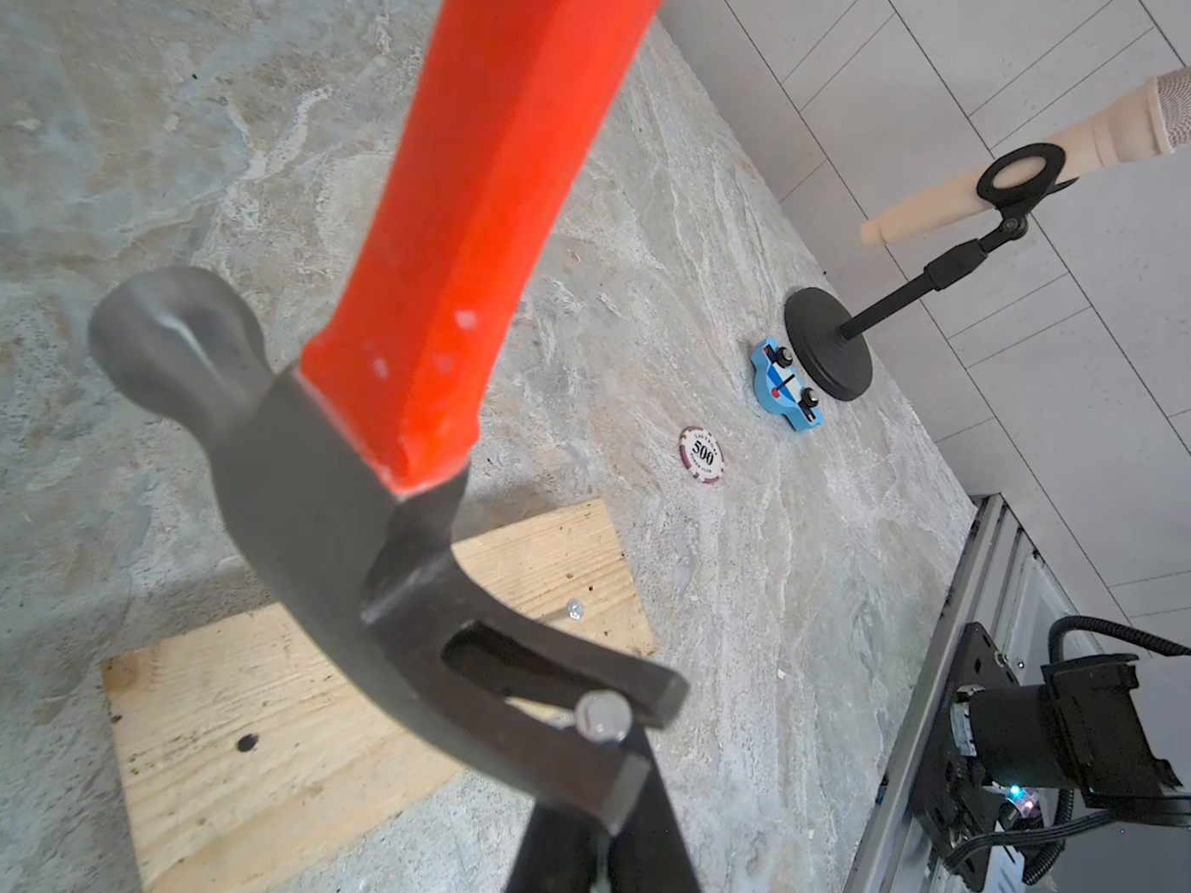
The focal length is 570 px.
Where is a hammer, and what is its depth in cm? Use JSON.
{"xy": [339, 443], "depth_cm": 6.8}
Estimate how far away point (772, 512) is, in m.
0.423
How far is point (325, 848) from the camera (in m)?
0.180
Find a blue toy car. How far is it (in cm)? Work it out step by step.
Location: (785, 396)
Opposite edges: (757, 348), (806, 430)
Span in the image = √((806 − 757)² + (430 − 348)²) = 96 px
Physical span ≈ 7.5 cm
Depth = focal length × physical span / span in the image = 570 × 7.5 / 96 = 44.5 cm
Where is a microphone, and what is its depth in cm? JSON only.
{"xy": [1180, 106], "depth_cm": 35.8}
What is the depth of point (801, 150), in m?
0.654
